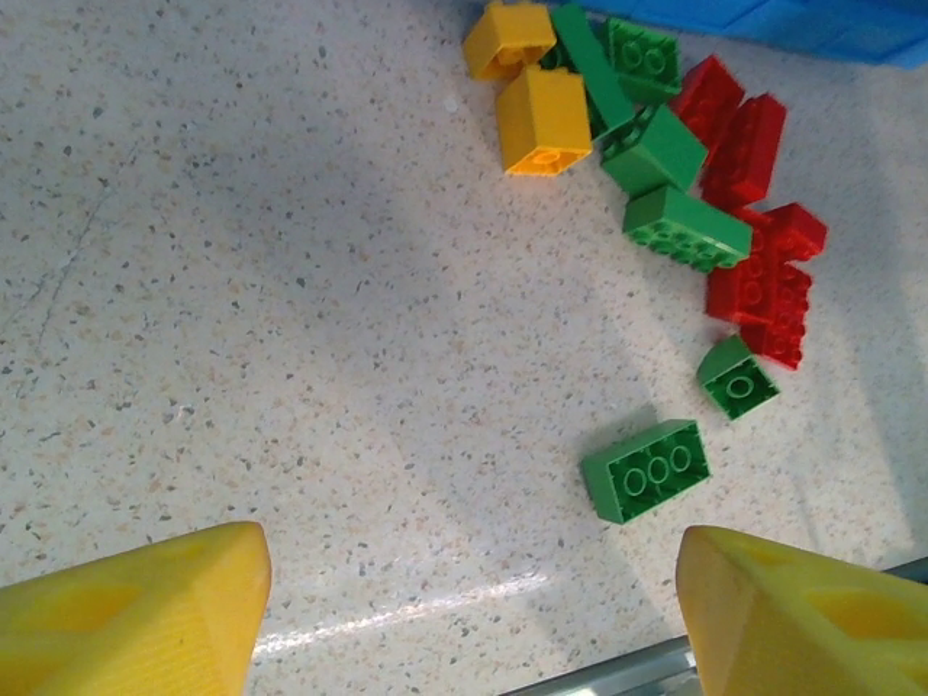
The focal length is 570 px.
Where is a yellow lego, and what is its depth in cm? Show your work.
Location: (514, 35)
Endpoints: (464, 40), (556, 40)
Size in pixels = 556 - 464 = 92 px
True size: about 4.4 cm
Depth = focal length * true size / size in pixels = 570 * 4.4 / 92 = 27.3 cm
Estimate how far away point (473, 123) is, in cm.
27.9
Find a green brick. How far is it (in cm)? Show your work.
Location: (640, 471)
Endpoints: (632, 438), (662, 501)
Size in pixels = sqrt((662 - 632)^2 + (501 - 438)^2) = 70 px
True size: about 3.4 cm
Depth = focal length * true size / size in pixels = 570 * 3.4 / 70 = 27.7 cm
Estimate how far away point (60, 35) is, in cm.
20.9
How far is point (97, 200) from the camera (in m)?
0.209
